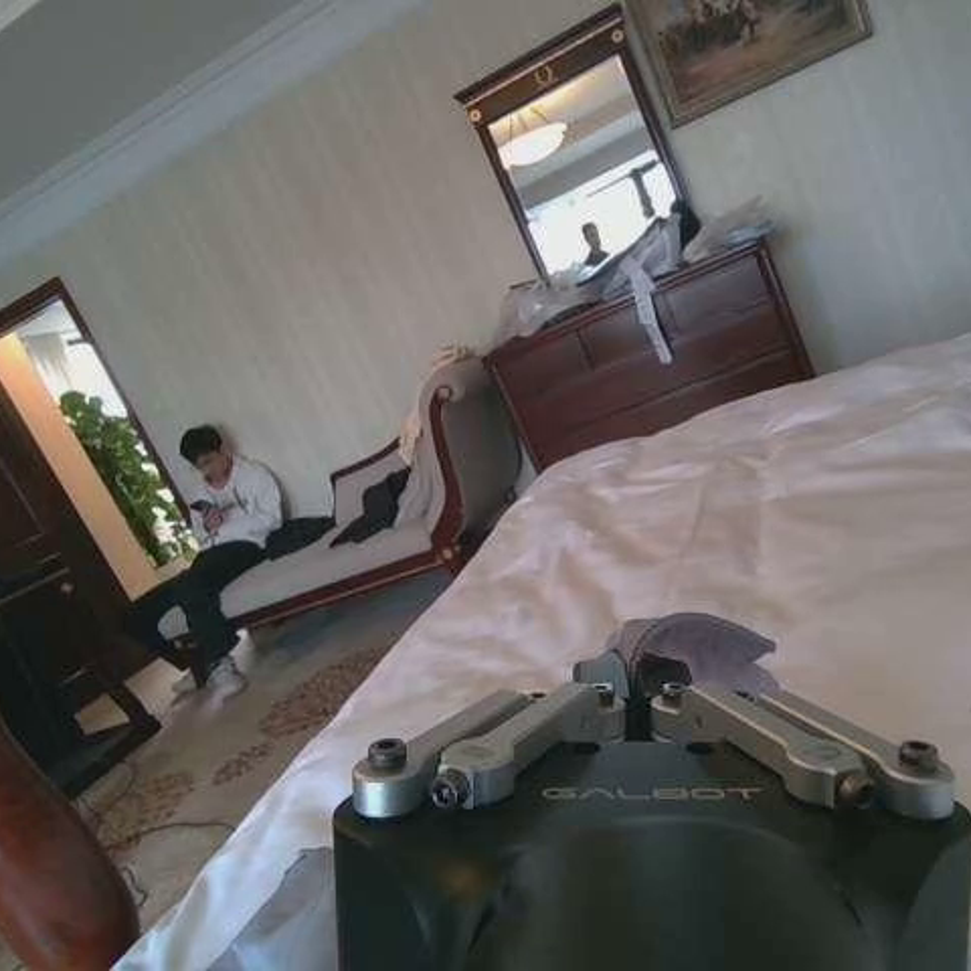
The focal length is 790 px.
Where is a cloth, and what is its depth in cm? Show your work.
Pixel: (245, 500)
Endpoints: (234, 458), (238, 541)
Size in pixels = sqrt((238 - 234)**2 + (541 - 458)**2) = 83 px
Actual size ~ 44.2 cm
Depth = focal length * actual size / size in pixels = 790 * 44.2 / 83 = 420.7 cm
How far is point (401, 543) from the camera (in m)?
3.220
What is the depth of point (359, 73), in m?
3.410
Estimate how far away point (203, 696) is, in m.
3.582
